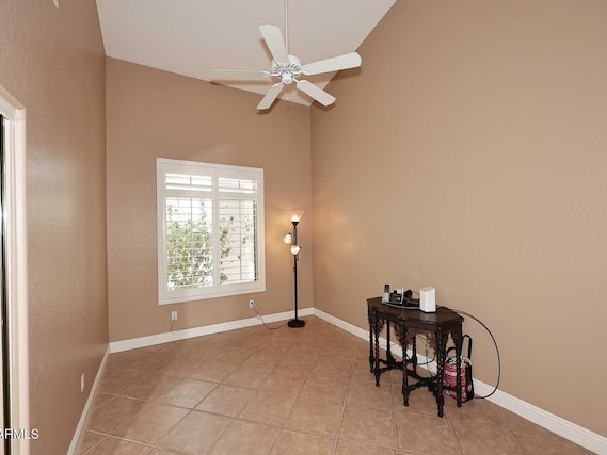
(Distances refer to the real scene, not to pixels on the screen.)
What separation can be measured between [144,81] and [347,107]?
2795 mm

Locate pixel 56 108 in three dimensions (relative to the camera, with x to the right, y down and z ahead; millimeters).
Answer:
(-1466, -707, 1744)

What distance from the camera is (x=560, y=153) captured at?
216 centimetres

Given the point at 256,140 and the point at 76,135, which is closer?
the point at 76,135

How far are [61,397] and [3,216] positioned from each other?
4.02ft

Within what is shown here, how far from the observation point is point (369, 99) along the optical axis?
3.94m

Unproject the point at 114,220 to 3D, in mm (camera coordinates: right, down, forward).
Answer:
(-2383, -93, 3716)

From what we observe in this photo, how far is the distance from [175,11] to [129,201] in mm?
2280

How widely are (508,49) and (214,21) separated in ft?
9.91

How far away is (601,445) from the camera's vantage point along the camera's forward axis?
6.48 feet

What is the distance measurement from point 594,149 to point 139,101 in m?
4.67

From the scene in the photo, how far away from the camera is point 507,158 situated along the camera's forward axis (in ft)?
8.15

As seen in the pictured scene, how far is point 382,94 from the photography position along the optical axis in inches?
147

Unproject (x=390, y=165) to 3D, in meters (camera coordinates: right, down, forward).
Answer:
(1.08, -0.76, 3.64)

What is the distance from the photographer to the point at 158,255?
3.96m

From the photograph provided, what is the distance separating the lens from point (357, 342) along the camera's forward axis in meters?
3.98

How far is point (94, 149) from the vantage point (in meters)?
2.91

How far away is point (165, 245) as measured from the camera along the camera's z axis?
4000mm

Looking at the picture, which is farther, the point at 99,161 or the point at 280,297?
the point at 280,297

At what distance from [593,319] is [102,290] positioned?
442 cm

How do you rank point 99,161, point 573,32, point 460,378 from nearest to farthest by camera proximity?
point 573,32 < point 460,378 < point 99,161

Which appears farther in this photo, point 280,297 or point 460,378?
point 280,297

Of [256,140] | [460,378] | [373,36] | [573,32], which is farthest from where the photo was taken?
[256,140]
